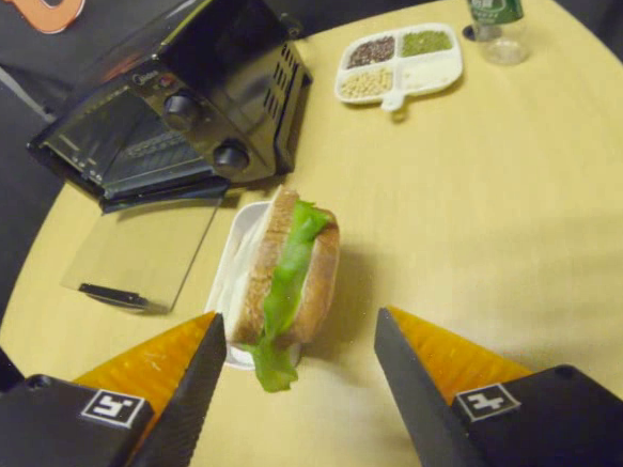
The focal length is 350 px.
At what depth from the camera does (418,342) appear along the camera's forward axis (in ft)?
0.394

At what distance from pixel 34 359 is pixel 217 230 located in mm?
534

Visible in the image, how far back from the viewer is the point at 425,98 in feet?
1.083

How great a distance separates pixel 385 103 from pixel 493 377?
1.038ft

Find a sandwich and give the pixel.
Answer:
(286, 276)

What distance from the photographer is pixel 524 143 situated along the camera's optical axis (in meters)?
0.253

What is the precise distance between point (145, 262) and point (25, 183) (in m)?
0.793

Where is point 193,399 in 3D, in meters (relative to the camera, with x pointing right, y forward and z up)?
(-0.037, 0.097, -0.065)

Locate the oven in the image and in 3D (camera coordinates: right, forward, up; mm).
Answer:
[196, 99], at (-94, 248, 121)

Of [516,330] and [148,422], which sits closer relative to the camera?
[148,422]

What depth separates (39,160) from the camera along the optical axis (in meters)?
0.375

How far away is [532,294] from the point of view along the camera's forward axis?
0.200 metres

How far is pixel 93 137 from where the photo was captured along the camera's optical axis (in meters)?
0.443

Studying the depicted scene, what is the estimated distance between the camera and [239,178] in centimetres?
35.3

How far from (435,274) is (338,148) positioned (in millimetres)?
187

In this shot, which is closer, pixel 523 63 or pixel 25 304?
pixel 523 63

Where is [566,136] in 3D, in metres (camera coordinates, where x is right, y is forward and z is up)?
(0.233, 0.233, 0.085)

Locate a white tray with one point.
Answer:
(228, 270)

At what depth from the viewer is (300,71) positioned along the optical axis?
1.352ft

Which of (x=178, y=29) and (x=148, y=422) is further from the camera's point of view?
(x=178, y=29)
